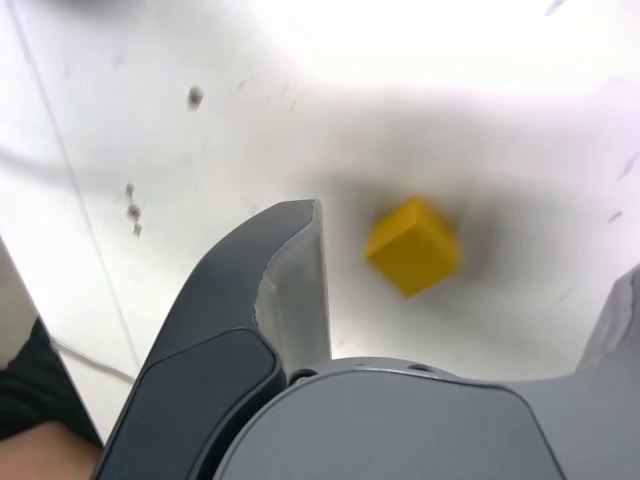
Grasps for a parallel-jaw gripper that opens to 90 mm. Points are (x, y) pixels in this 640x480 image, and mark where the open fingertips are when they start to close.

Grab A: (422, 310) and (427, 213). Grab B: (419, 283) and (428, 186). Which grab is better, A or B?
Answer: B

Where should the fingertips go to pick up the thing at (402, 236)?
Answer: [[358, 204], [452, 277]]

